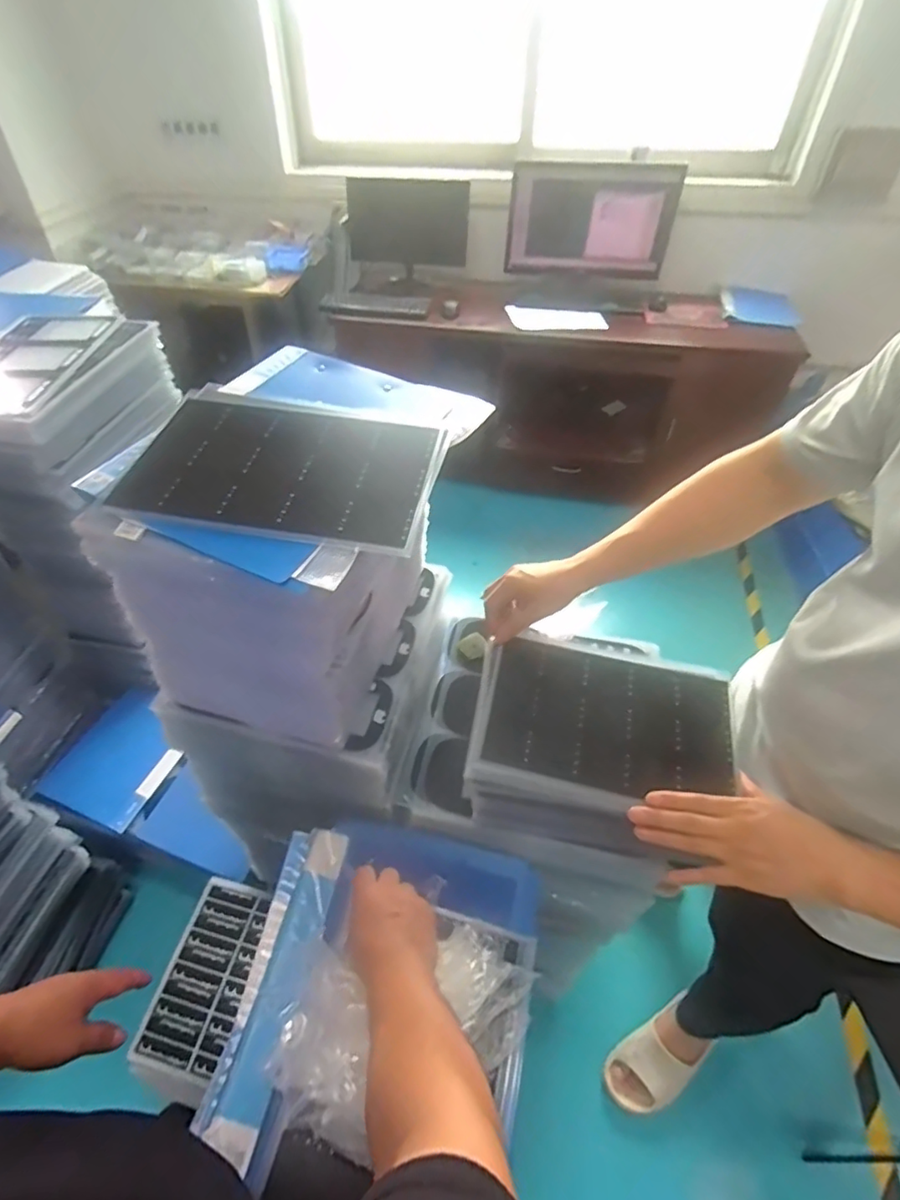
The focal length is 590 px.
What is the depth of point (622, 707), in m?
0.67
